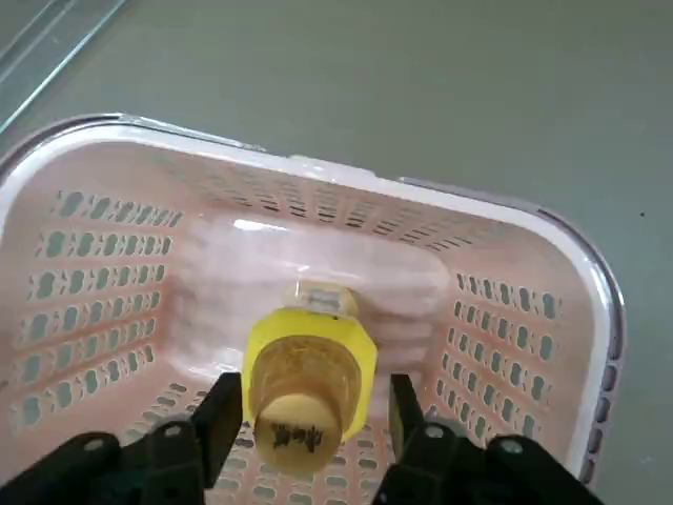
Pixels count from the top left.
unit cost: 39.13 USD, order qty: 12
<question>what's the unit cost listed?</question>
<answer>39.13 USD</answer>
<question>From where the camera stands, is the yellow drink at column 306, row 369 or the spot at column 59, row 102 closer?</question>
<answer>The yellow drink at column 306, row 369</answer>
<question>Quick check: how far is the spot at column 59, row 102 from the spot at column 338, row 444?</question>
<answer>37.1 cm</answer>
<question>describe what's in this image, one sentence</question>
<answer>A black two-fingered gripper is over a pale pink perforated plastic basket, with a yellow-labelled bottle between its fingers, on a grey-green surface.</answer>
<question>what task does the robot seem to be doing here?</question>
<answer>Placing or picking a bottle in a basket</answer>
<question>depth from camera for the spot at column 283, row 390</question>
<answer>14.2 cm</answer>
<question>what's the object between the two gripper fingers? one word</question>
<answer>Bottle</answer>
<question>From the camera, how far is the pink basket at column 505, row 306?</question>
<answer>25.9 cm</answer>
